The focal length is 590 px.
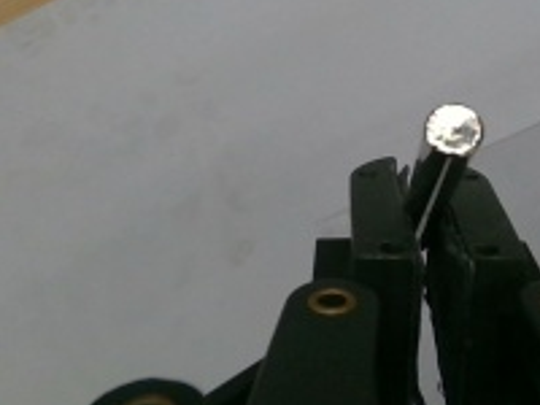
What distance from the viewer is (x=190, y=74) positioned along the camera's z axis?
276mm

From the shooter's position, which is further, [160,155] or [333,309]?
[160,155]

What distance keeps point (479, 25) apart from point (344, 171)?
0.09 metres

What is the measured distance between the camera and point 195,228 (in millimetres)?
242

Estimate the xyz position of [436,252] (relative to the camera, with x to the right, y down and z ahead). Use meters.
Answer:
(0.027, 0.008, 0.094)

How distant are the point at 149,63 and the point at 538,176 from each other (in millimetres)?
183

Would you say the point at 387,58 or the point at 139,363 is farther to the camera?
the point at 387,58

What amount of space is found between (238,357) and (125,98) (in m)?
0.13

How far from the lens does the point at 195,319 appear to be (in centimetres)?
22.6

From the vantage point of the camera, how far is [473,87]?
0.24m

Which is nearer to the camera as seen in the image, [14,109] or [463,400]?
[463,400]

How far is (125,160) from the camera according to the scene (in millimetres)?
264

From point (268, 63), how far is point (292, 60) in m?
0.01

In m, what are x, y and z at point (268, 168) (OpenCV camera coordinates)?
(0.000, -0.014, 0.245)

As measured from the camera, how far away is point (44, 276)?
0.816 ft

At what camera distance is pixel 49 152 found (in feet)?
0.90

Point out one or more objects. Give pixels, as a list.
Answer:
- small metal pin (449, 155)

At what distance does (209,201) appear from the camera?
0.806 ft
